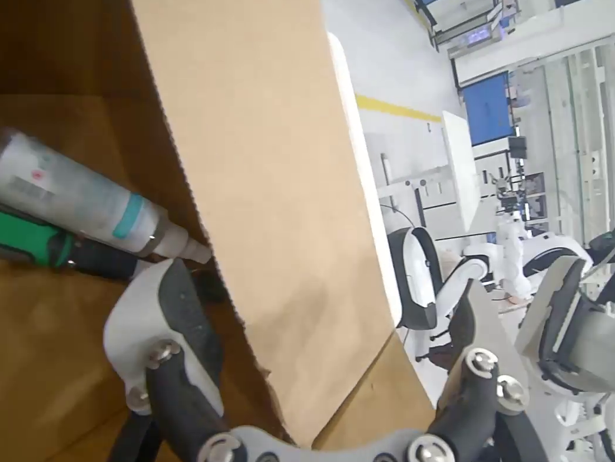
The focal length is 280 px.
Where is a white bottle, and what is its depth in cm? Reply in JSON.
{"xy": [72, 192], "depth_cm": 15.0}
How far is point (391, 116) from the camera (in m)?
2.623
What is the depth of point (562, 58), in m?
4.967
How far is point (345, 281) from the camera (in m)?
0.165
